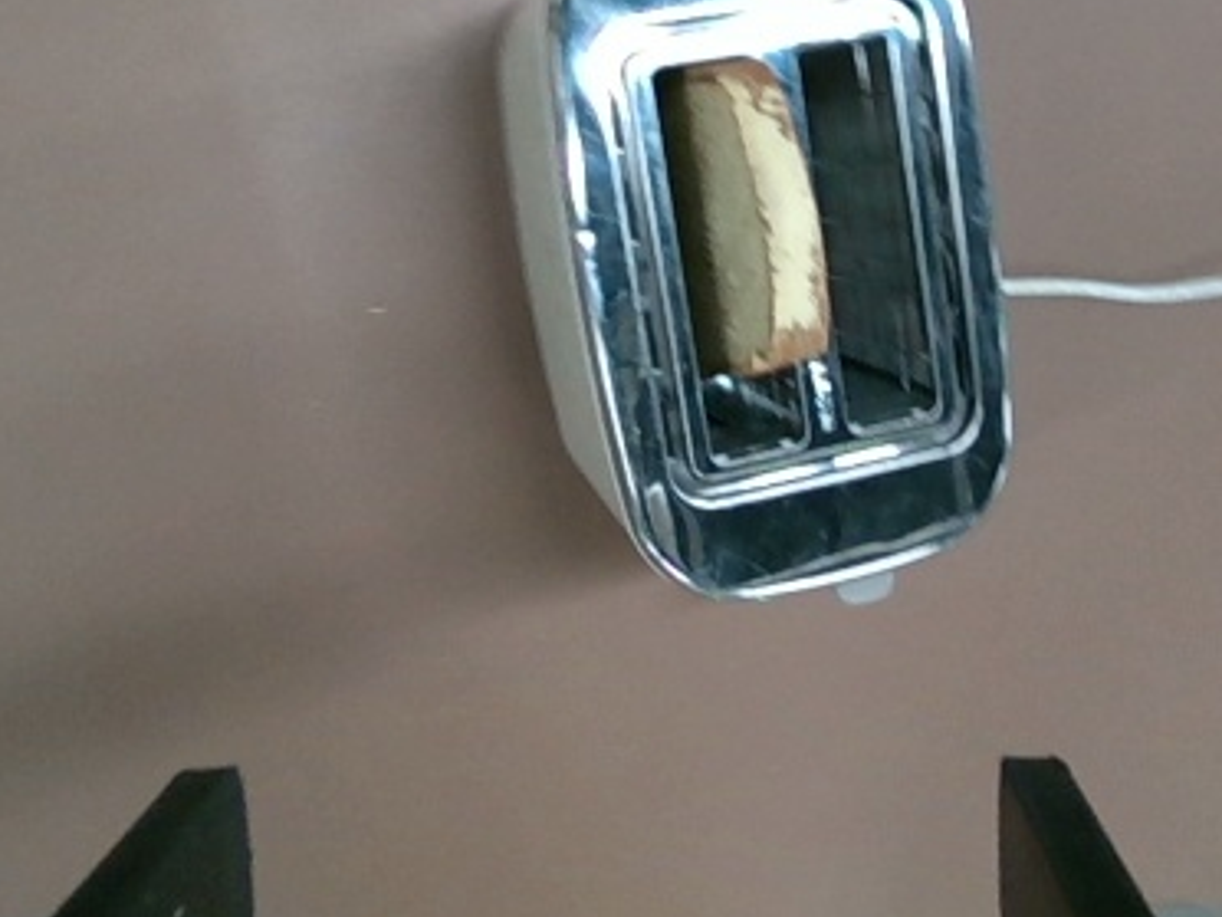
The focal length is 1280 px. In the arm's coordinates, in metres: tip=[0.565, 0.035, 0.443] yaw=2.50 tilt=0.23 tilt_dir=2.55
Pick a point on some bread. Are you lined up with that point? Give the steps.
Bread: pixel (737, 159)
Going straight down, the gripper lands at: (462, 355)
Gap right in the picture ≈ 0.080 m
Gap up in the picture ≈ 0.085 m
Picture right, in the arm's axes = (cos(yaw), sin(yaw)) = (cos(2.50), sin(2.50)) = (-0.801, 0.598)
Picture up, in the arm's axes = (-sin(yaw), cos(yaw)) = (-0.598, -0.801)
Move = gap right * picture right + gap up * picture up = 0.080 * (-0.801, 0.598) + 0.085 * (-0.598, -0.801) = (-0.115, -0.020) m
Target = tip + move = (0.565, 0.035) + (-0.115, -0.020) = (0.450, 0.015) m
Length of the move = sqrt((-0.115)^2 + (-0.020)^2) = 0.117 m
Lined up (within 0.02 m)? 0.117 >= 0.02, so no
